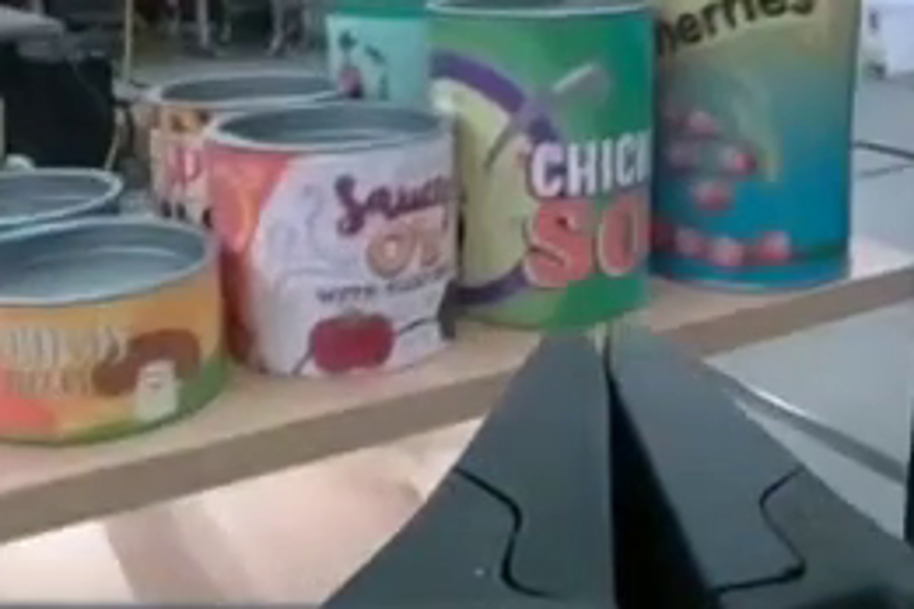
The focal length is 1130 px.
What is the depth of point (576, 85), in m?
0.300
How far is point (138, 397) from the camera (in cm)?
25.5
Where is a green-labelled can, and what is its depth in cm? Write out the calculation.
Location: (537, 54)
Edges: (460, 161), (653, 161)
Apparent span = 653 − 460 = 193 px
Real span ≈ 5.6 cm
Depth = focal length × real span / apparent span = 1130 × 5.6 / 193 = 32.8 cm
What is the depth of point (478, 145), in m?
0.306
